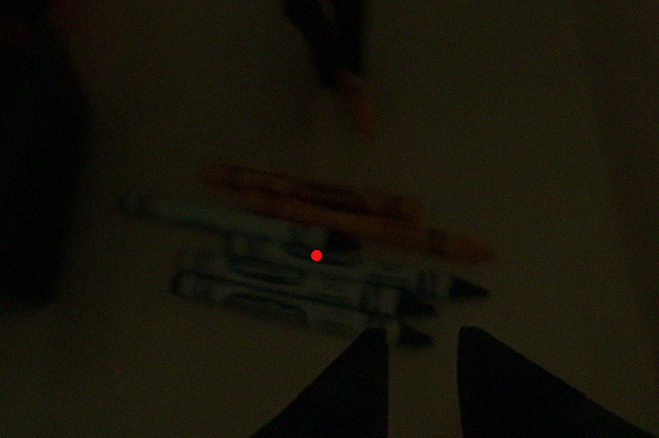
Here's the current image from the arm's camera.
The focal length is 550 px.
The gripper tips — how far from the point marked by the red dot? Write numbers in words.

Nine centimetres

